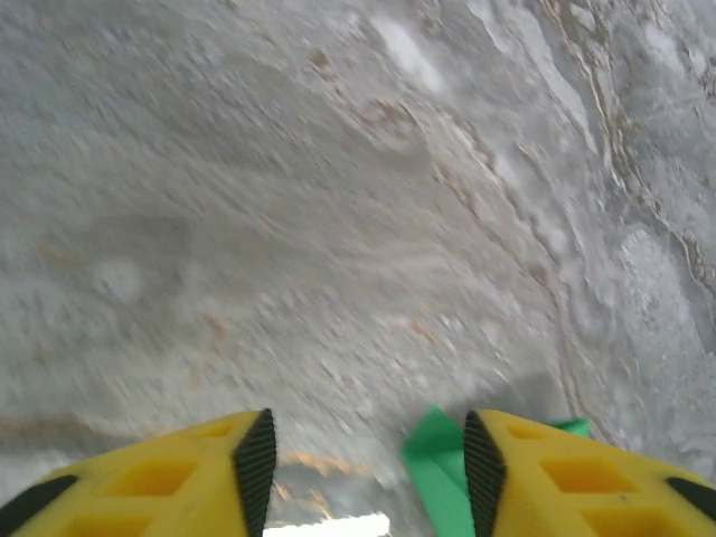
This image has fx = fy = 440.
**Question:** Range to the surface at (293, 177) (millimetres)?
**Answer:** roughly 131 millimetres

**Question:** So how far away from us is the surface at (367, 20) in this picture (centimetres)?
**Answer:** roughly 14.1 centimetres

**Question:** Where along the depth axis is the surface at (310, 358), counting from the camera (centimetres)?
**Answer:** roughly 13.5 centimetres

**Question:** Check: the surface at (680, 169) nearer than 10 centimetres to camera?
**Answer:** no

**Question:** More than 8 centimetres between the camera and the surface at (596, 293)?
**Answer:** yes

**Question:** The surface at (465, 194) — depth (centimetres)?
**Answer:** roughly 16.1 centimetres

